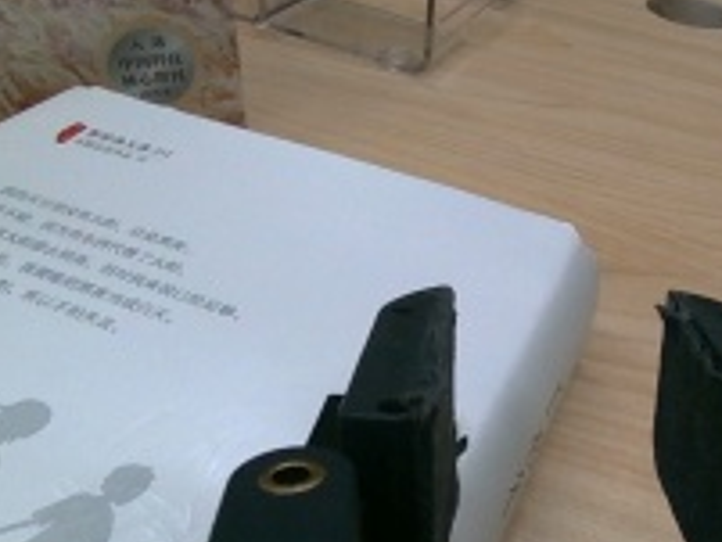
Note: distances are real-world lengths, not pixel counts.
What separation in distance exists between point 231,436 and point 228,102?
16.0cm

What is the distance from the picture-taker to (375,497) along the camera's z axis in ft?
0.234

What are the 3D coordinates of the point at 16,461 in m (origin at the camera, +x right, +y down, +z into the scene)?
(-0.052, 0.030, 0.129)

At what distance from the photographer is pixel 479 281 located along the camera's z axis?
0.535 feet

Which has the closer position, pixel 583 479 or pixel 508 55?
pixel 583 479

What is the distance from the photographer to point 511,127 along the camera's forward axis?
299 millimetres

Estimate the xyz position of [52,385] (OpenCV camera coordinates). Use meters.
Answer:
(-0.051, 0.020, 0.141)

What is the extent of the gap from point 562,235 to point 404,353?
0.105 metres

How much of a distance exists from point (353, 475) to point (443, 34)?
29.3 centimetres

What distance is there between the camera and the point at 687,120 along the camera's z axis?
0.309 m

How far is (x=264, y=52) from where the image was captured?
347 mm

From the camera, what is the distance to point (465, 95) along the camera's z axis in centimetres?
32.0

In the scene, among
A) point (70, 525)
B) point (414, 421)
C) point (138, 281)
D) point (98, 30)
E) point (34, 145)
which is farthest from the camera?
point (98, 30)

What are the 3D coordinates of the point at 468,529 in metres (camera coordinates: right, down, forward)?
(0.016, 0.040, 0.116)

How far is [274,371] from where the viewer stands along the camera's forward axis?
14.3 cm

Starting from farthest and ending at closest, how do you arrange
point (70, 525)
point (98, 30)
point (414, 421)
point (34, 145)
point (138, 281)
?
point (98, 30)
point (34, 145)
point (138, 281)
point (70, 525)
point (414, 421)

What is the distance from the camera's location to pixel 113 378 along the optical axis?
0.142 meters

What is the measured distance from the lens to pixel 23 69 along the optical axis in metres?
0.237

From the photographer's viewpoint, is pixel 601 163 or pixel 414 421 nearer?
pixel 414 421

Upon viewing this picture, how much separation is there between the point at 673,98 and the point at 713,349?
0.278 metres

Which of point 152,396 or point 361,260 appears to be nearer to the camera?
point 152,396

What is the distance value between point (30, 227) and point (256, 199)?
4.6 centimetres

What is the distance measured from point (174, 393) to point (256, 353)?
0.016 meters
